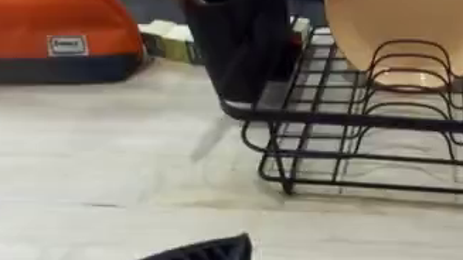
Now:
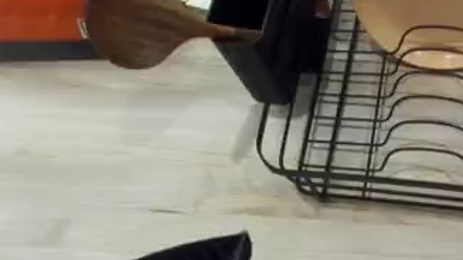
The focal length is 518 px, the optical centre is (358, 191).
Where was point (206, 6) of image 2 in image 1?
[181, 37]
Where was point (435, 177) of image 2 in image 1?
[413, 173]
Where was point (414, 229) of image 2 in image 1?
[391, 218]
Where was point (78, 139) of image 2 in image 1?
[20, 145]
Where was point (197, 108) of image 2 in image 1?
[158, 120]
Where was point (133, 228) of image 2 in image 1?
[62, 221]
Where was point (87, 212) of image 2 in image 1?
[10, 208]
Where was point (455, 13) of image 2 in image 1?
[425, 31]
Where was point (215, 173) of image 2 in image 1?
[169, 172]
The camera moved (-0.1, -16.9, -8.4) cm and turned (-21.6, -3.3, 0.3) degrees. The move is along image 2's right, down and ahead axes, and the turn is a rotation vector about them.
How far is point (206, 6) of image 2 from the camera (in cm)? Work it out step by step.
In image 1: (181, 37)
Lens distortion: small
Corrected for the turn = (181, 37) rotated by (21.6, 3.3, -0.3) degrees = (178, -208)
Shift in y = -208 - 6 = -214 px
Pixels from centre = -208 - 191 = -399 px
Depth = (focal length · move down - pixels from centre · move ahead) / shift = (518 · (-16.9) - (-399) · (-8.4)) / (-214) = (-8754.2 - 3351.6) / (-214) = -12105.8 / (-214) = 56.6 cm
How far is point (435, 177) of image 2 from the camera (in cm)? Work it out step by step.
In image 1: (413, 173)
Lens distortion: small
Corrected for the turn = (413, 173) rotated by (21.6, 3.3, -0.3) degrees = (450, -37)
Shift in y = -37 - 177 = -214 px
Pixels from centre = -37 - 191 = -228 px
Depth = (focal length · move down - pixels from centre · move ahead) / shift = (518 · (-16.9) - (-228) · (-8.4)) / (-214) = (-8754.2 - 1915.2) / (-214) = -10669.4 / (-214) = 49.9 cm
